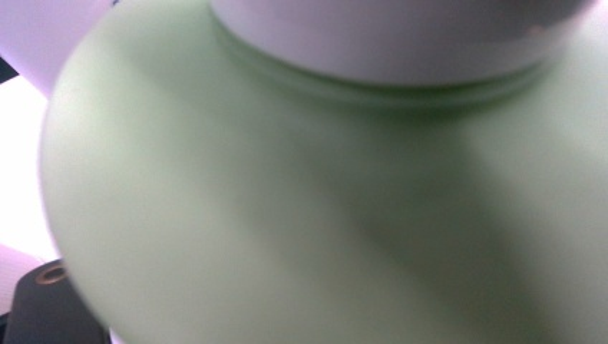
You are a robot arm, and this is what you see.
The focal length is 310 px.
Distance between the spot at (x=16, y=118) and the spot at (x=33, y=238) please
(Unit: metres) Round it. 0.14 metres
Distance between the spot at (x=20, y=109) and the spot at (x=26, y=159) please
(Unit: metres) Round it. 0.07 metres
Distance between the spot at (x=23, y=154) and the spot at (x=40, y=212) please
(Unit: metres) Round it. 0.07 metres
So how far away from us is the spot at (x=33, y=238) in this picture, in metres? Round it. 0.22 metres
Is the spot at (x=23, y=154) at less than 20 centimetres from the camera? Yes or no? No
